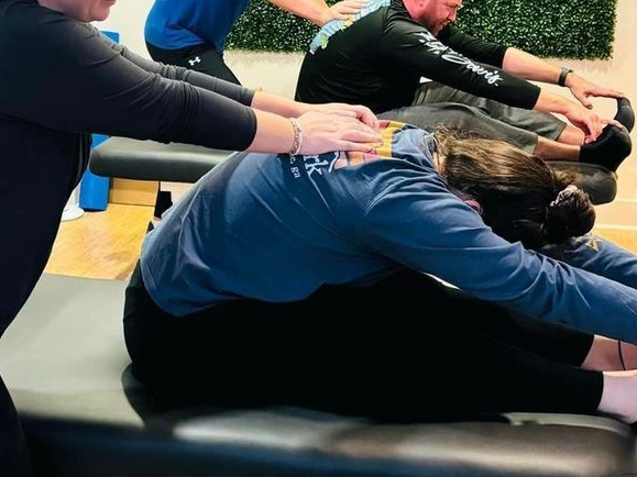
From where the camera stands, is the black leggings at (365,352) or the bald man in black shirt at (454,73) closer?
Of the black leggings at (365,352) and the bald man in black shirt at (454,73), the camera is closer to the black leggings.
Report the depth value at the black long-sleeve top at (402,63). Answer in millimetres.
In this image, the depth of the black long-sleeve top at (402,63) is roughly 3688 mm.
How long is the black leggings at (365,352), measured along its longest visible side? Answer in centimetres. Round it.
The estimate for the length of the black leggings at (365,352) is 96 cm.
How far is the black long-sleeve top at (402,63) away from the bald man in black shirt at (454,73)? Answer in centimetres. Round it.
The Euclidean distance from the black long-sleeve top at (402,63) to the bald man in black shirt at (454,73) measures 16 cm.
